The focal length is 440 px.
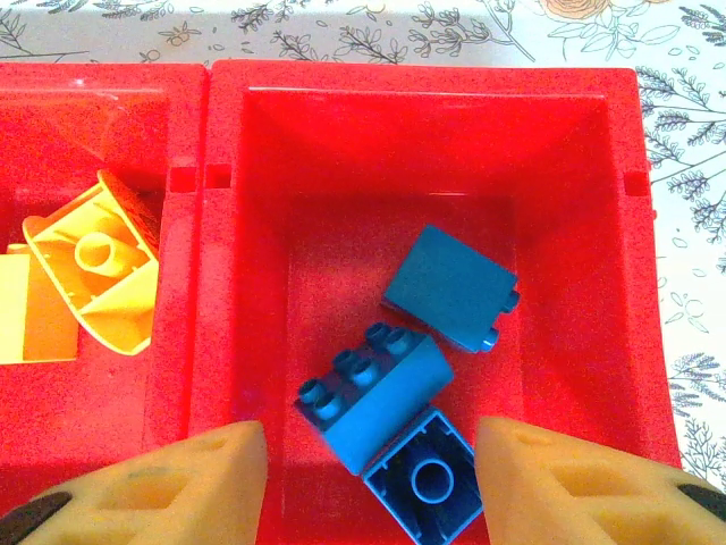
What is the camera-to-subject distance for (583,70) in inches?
4.87

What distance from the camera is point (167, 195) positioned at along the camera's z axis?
0.116 meters

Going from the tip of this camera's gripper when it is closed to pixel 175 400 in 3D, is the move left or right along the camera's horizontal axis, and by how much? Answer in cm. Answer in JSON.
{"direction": "left", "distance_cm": 4.8}

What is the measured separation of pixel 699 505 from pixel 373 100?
4.37 inches

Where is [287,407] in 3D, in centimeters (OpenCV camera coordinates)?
(-3.2, 5.4, 17.8)

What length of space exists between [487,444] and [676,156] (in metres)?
0.189

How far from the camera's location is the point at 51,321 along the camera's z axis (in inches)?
6.55

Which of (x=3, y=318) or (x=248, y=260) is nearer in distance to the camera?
(x=248, y=260)

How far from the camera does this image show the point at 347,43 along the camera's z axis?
0.692 feet

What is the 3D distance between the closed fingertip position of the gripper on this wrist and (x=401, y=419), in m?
0.055

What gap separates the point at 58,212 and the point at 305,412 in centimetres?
11.8

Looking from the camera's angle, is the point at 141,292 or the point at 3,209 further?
the point at 3,209

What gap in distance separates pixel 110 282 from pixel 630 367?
0.536 ft

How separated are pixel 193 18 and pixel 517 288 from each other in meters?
0.198

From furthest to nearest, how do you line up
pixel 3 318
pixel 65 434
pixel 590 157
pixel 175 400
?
pixel 65 434
pixel 3 318
pixel 590 157
pixel 175 400

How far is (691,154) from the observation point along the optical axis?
20.3cm

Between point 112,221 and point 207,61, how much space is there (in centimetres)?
10.0

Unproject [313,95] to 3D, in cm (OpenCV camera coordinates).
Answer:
(-1.5, -4.9, 12.2)

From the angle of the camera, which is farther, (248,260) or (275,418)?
(275,418)

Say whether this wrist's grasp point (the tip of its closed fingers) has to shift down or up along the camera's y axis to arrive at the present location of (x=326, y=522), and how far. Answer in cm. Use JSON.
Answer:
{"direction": "down", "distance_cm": 6.2}

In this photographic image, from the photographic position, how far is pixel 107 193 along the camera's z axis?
0.493 ft

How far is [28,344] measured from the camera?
15.4cm

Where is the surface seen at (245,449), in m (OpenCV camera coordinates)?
(-0.022, 0.032, 0.079)

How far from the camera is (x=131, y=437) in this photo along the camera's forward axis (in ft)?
0.577

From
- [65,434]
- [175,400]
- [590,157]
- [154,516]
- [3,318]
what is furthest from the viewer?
[65,434]

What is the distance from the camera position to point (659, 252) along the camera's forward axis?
0.195m

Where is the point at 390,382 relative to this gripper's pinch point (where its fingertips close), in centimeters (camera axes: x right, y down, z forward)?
(0.7, 0.1, 5.3)
